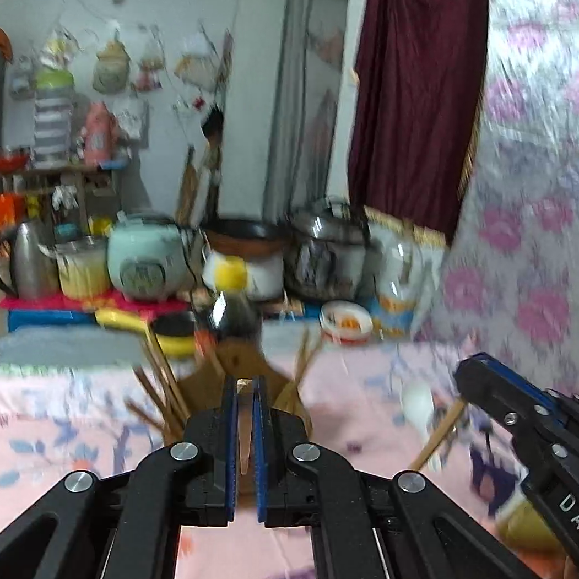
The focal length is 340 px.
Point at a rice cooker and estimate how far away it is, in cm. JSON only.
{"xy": [147, 260], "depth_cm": 80.7}
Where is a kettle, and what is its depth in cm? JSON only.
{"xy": [33, 272], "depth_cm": 81.1}
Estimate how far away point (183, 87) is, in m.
1.91
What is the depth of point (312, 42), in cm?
180.5
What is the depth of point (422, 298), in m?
0.81
